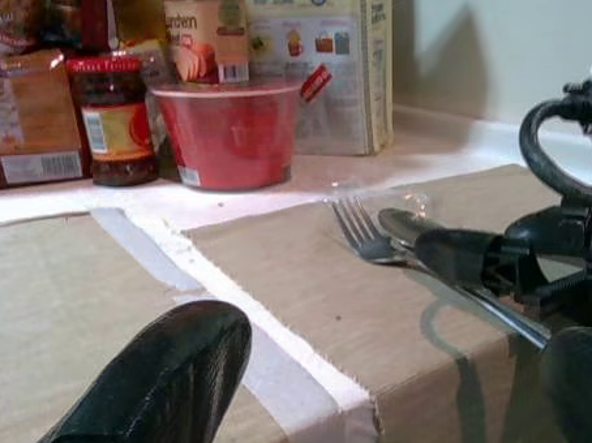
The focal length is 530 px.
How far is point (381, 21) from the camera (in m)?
0.54
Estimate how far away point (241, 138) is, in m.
0.45
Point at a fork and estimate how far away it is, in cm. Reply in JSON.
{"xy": [373, 245], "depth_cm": 33.2}
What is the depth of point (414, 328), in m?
0.25
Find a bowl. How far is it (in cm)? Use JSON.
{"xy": [231, 130], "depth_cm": 44.0}
